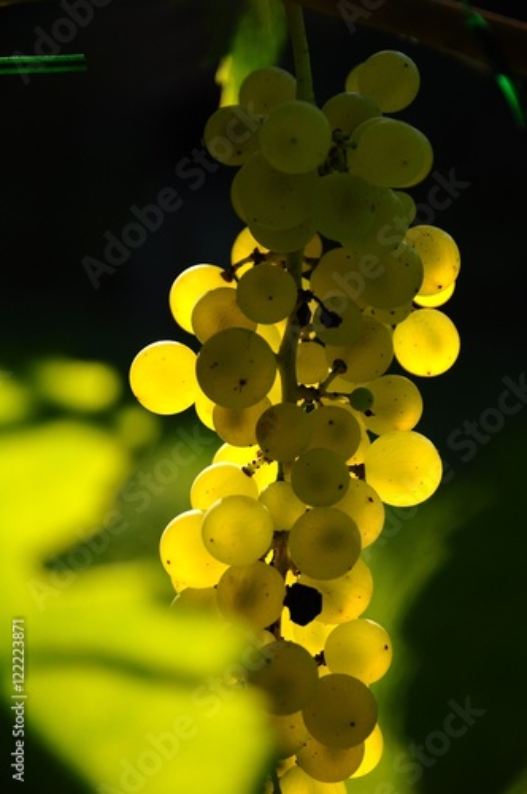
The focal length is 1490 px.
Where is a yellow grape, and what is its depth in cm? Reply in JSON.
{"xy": [164, 377], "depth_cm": 29.4}
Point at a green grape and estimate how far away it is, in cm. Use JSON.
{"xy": [235, 367], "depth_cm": 26.4}
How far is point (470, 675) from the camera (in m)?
0.42
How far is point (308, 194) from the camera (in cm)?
26.4
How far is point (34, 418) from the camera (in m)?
0.36
